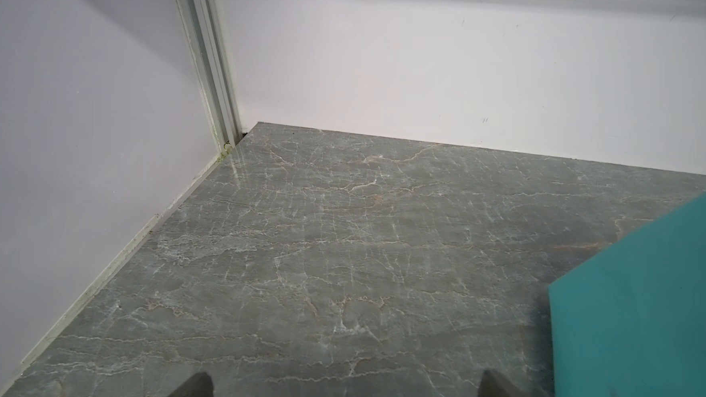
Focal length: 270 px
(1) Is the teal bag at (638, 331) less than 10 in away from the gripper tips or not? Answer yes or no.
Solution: Yes.
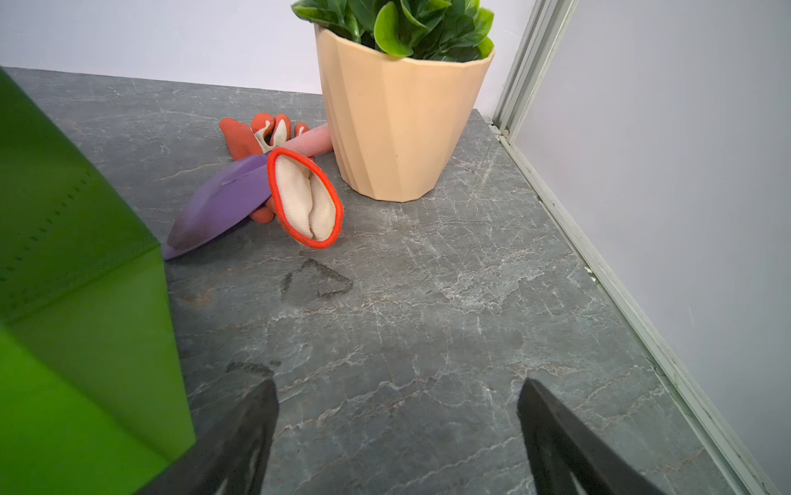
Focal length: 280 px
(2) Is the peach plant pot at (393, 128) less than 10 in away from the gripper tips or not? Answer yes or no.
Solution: Yes.
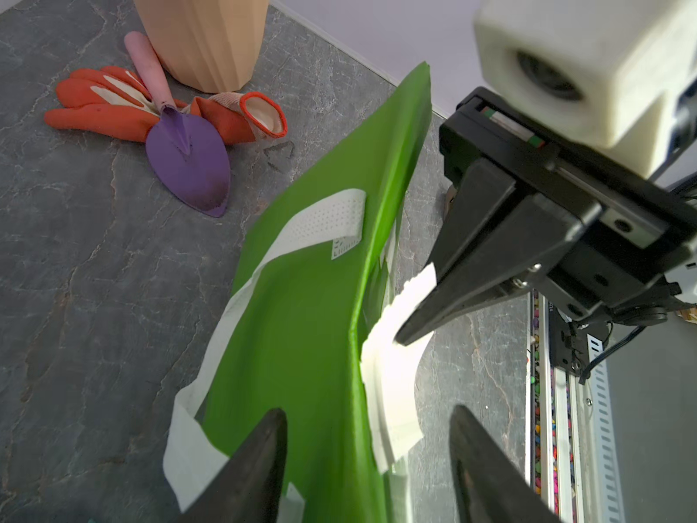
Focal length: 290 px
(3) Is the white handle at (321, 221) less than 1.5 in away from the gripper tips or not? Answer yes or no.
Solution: No.
